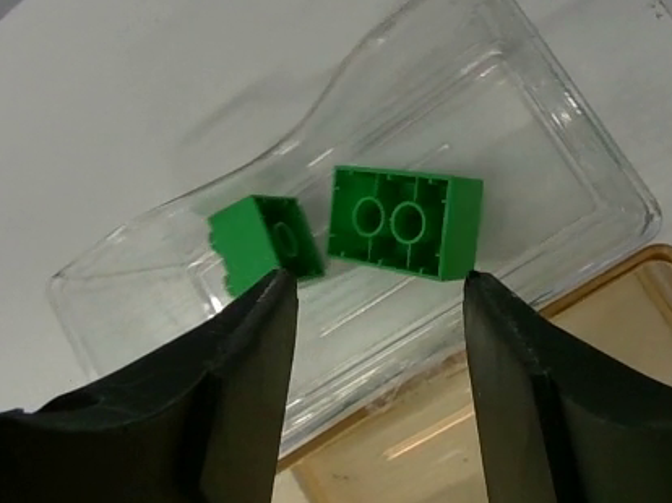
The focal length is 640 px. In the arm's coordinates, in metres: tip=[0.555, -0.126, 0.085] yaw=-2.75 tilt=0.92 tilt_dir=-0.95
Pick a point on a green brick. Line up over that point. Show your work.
Green brick: at (400, 221)
Where the gripper would land: (422, 270)
Gap right in the picture ≈ -0.006 m
Gap up in the picture ≈ 0.014 m
Picture right, in the arm's axes = (cos(yaw), sin(yaw)) = (cos(-2.75), sin(-2.75)) = (-0.924, -0.382)
Picture up, in the arm's axes = (-sin(yaw), cos(yaw)) = (0.382, -0.924)
Move = gap right × picture right + gap up × picture up = -0.006 × (-0.924, -0.382) + 0.014 × (0.382, -0.924) = (0.011, -0.011) m
Goal = tip + move = (0.555, -0.126) + (0.011, -0.011) = (0.566, -0.137) m
Distance to move = √(0.011² + (-0.011)²) = 0.016 m
Lined up to begin with (within 0.02 m)? 0.016 < 0.02, so yes
